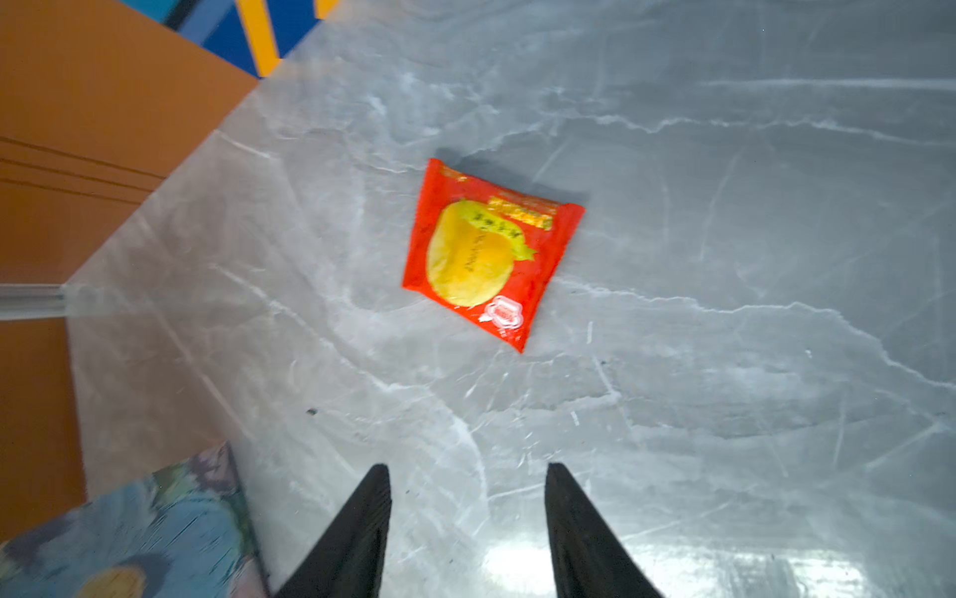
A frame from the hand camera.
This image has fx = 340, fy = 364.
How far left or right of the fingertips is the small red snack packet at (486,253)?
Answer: Right by 1.0 centimetres.
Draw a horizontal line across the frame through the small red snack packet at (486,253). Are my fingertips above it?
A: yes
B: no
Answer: B
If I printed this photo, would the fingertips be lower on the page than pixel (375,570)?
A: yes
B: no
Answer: B
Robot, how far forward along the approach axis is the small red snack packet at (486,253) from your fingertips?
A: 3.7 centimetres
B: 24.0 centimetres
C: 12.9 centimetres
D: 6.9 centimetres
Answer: C
